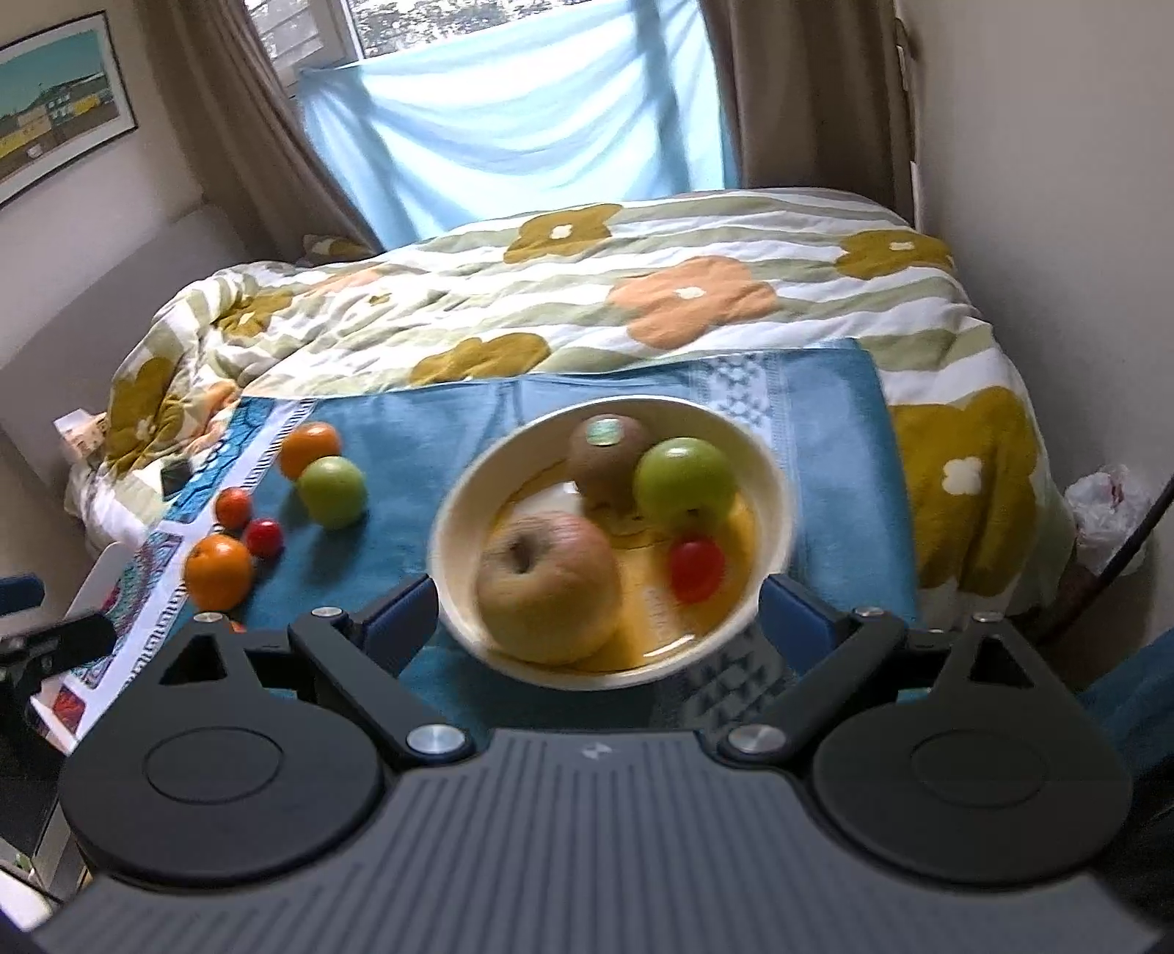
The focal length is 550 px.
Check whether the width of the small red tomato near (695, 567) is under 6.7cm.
Yes.

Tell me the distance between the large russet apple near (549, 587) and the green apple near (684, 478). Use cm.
~9.4cm.

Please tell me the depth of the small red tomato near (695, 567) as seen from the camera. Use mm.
~266mm.

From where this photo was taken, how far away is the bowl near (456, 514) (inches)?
~12.8in.

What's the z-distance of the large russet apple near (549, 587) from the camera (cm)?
~22.8cm.

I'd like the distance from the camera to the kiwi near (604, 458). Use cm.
~31.8cm.

